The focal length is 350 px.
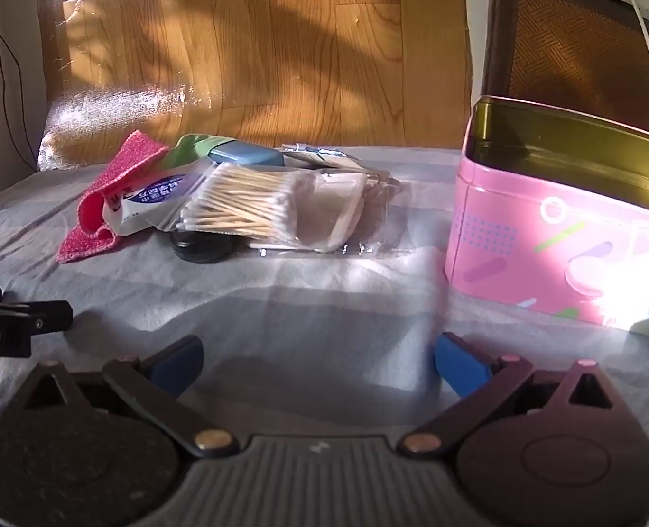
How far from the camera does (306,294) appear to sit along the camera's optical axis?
19.4 cm

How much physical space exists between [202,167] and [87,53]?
472mm

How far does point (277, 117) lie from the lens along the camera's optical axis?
0.47 meters

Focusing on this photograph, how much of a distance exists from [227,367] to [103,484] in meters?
0.12

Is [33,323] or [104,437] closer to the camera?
[104,437]

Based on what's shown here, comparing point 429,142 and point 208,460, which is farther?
point 429,142

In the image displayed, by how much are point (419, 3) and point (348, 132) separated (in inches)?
8.57

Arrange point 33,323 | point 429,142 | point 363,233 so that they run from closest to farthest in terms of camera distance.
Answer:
point 33,323 < point 363,233 < point 429,142

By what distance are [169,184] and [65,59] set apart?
0.54 m

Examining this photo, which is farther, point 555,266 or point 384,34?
point 384,34

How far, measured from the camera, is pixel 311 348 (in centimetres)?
16.3

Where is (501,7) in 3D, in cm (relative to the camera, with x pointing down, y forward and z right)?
(-33.4, 32.7, 23.6)

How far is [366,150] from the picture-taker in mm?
421

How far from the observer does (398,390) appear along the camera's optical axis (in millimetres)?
141

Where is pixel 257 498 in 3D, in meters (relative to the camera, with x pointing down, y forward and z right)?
(0.035, 0.043, -0.010)

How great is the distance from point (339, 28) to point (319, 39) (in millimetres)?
33

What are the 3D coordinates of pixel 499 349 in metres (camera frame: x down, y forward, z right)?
(0.041, 0.151, 0.084)

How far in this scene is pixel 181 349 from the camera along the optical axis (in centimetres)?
11.2

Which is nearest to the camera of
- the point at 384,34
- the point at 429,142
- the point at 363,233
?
the point at 363,233

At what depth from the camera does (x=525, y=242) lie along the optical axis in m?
0.15

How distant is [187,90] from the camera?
1.563 feet

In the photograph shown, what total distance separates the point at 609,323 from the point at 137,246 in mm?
324

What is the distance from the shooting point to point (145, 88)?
0.48m
